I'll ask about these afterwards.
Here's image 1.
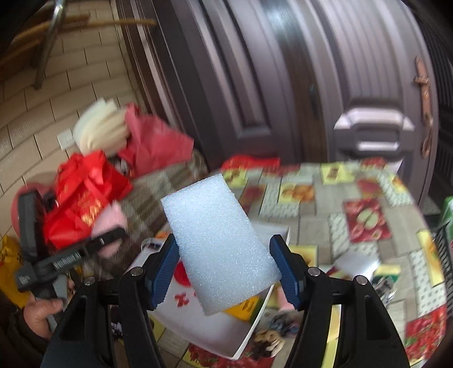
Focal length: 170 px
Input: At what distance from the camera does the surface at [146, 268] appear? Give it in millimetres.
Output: Looks like 74 mm.
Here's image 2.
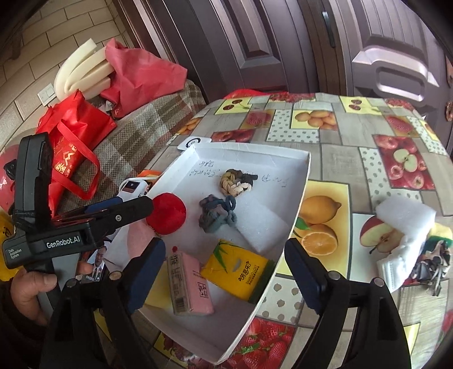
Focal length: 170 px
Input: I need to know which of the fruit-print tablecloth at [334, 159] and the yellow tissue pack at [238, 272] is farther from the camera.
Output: The fruit-print tablecloth is further.
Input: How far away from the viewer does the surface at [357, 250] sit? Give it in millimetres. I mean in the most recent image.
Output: Looks like 163 mm.
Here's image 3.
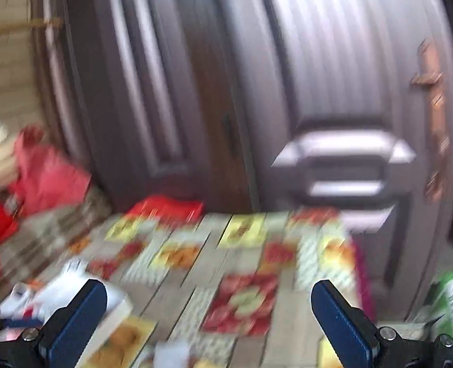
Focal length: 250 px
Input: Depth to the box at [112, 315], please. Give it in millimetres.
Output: Roughly 367 mm from the viewpoint.
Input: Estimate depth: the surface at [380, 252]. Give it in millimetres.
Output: The depth is 819 mm.
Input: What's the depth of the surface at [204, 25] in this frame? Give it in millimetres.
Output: Its depth is about 633 mm.
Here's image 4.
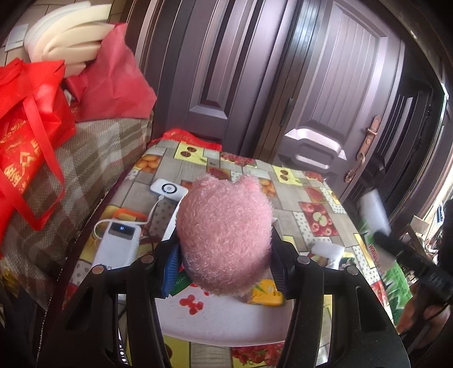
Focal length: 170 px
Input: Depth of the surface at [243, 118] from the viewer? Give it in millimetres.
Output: The camera is 867 mm from the surface at [243, 118].
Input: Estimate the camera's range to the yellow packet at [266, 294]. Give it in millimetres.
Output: Roughly 265 mm.
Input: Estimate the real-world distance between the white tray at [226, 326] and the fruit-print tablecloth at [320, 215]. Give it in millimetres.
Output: It comes to 492 mm.
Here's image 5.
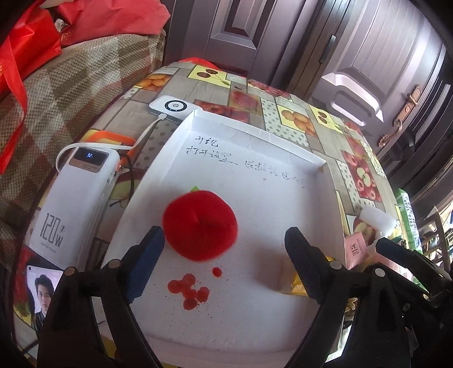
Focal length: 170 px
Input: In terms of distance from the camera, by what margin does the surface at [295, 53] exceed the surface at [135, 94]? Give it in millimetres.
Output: 221 mm farther.
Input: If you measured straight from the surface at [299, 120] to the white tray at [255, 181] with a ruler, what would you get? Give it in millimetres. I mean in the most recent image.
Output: It comes to 289 mm.
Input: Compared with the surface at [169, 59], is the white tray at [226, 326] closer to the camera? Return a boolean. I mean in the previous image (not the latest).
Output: True
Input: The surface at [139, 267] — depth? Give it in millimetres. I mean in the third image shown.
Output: Looks like 569 mm.
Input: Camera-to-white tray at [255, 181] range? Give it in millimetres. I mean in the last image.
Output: The camera is 250 mm from the white tray at [255, 181].
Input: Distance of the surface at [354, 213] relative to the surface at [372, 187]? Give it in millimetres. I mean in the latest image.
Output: That's roughly 167 mm.
